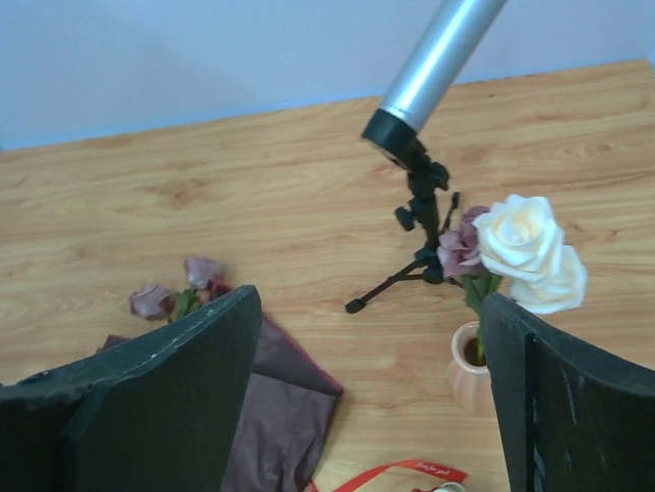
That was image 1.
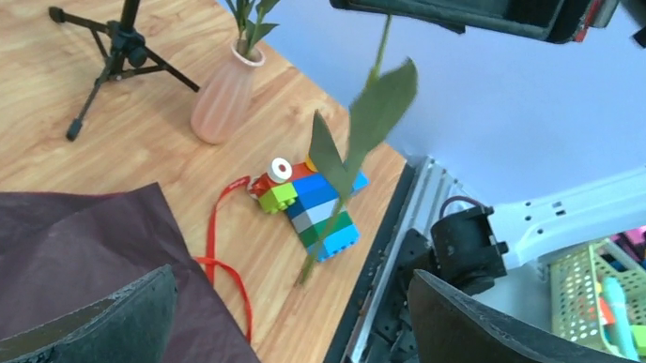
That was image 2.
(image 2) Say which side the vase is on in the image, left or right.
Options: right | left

left

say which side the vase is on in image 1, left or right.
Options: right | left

right

